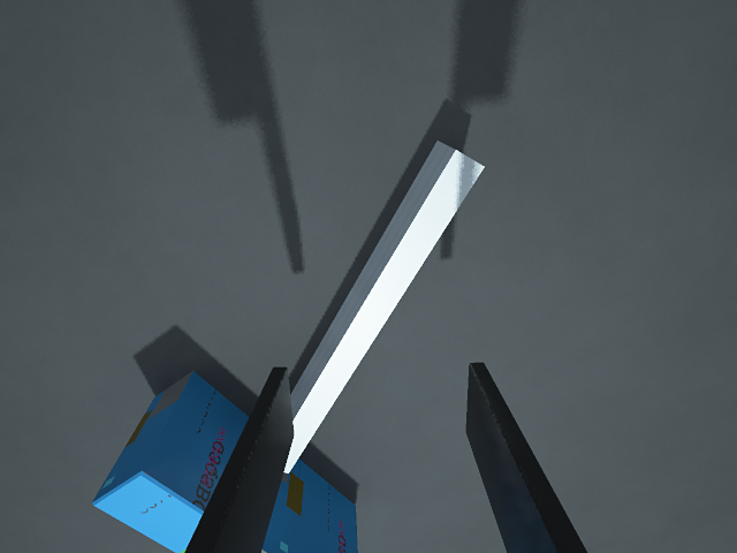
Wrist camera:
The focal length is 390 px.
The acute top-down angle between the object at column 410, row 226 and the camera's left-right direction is 61°.
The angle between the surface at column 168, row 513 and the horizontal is 0°.
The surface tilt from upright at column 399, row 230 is 0°.
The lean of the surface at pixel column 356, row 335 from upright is 90°.
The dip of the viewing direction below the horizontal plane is 64°.
